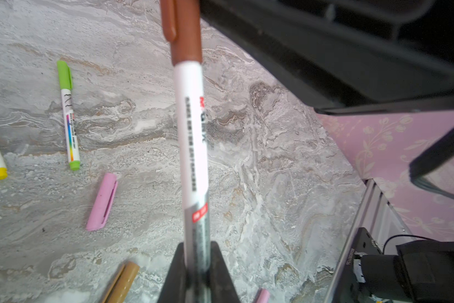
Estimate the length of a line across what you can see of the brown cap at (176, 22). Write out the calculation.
Real size ≈ 1.3 cm
Edge pixels: (162, 24), (199, 21)
Apparent size = √((199 - 162)² + (24 - 21)²) = 37 px
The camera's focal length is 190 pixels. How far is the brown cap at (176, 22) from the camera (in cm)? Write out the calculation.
Depth = focal length × real size / apparent size = 190 × 1.3 / 37 = 6.7 cm
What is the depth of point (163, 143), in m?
0.28
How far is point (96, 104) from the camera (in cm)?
25.5
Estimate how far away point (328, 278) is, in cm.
32.0
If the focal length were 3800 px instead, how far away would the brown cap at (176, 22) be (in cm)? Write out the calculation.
Depth = focal length × real size / apparent size = 3800 × 1.3 / 37 = 133.5 cm
